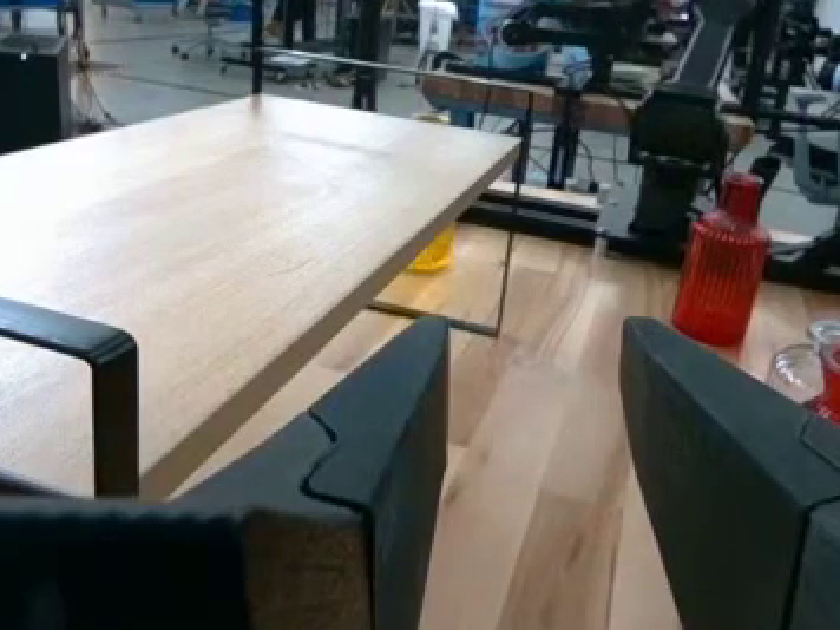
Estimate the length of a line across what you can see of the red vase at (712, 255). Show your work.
True span ≈ 5.7 cm
Edge pixels: (686, 250), (762, 266)
Span in pixels = √((762 − 686)² + (266 − 250)²) = 78 px
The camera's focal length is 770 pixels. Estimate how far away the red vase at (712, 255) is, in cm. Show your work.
Distance = focal length × true span / span in pixels = 770 × 5.7 / 78 = 56.3 cm
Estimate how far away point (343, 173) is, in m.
0.38
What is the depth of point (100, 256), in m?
0.25
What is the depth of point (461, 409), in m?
0.46
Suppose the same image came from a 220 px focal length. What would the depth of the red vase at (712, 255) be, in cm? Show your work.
Distance = focal length × true span / span in pixels = 220 × 5.7 / 78 = 16.1 cm
